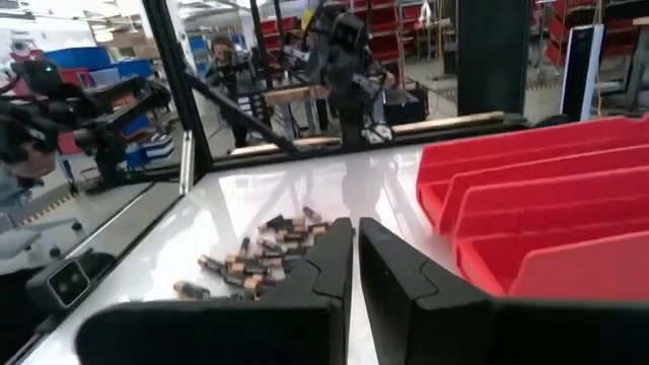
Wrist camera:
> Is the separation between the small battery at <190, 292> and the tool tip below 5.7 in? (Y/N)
N
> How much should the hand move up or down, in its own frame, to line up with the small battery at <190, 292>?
down: 7.6 in
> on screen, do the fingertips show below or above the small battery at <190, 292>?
above
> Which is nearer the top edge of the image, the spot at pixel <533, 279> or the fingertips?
the fingertips
